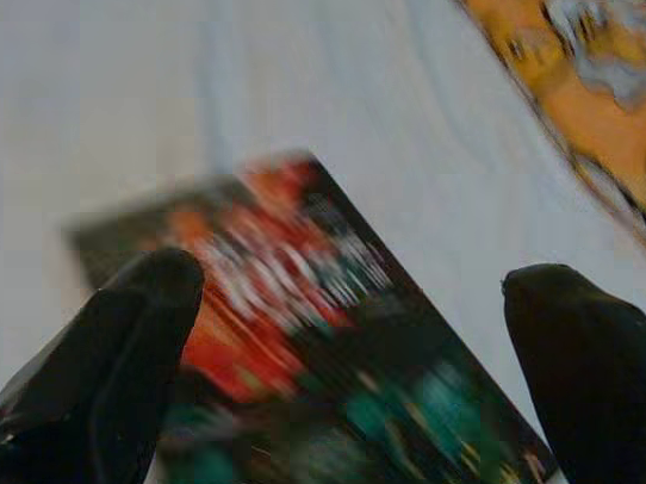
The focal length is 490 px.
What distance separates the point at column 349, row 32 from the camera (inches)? 13.7
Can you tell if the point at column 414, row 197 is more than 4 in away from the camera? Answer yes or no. yes
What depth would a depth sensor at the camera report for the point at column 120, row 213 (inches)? 8.7
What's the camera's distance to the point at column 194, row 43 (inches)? 12.2
